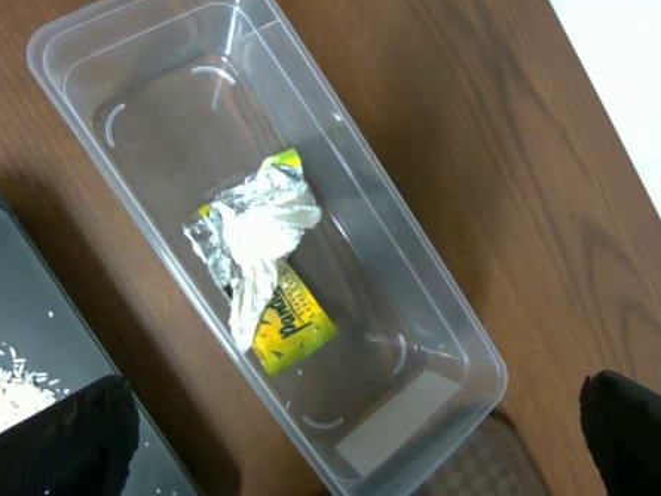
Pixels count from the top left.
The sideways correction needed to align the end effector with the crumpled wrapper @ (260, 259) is 6.0 centimeters to the left.
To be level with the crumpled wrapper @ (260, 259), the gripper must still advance 20.2 centimeters.
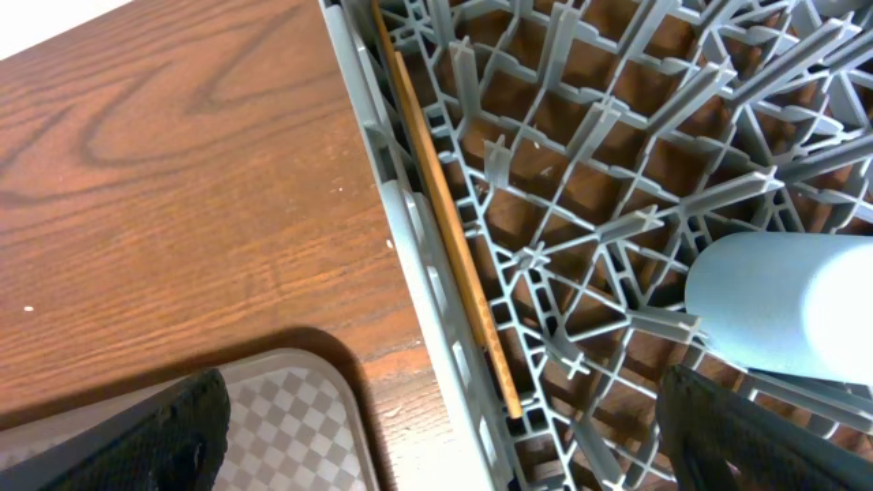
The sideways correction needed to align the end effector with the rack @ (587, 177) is 10.0 centimeters to the right.
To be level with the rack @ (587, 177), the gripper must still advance 21.0 centimeters.
